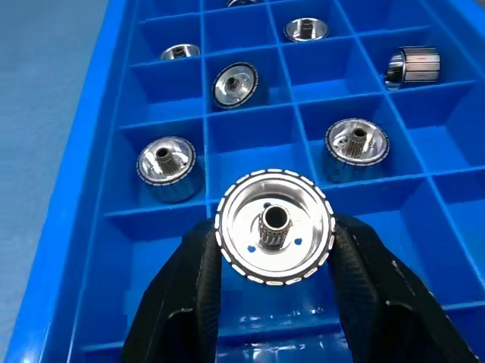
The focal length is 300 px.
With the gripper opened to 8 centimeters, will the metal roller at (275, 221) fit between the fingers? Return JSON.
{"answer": true}
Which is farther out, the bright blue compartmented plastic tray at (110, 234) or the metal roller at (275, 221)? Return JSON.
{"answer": "bright blue compartmented plastic tray"}
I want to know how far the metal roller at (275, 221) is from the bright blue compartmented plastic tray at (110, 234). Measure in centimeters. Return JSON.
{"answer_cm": 9}
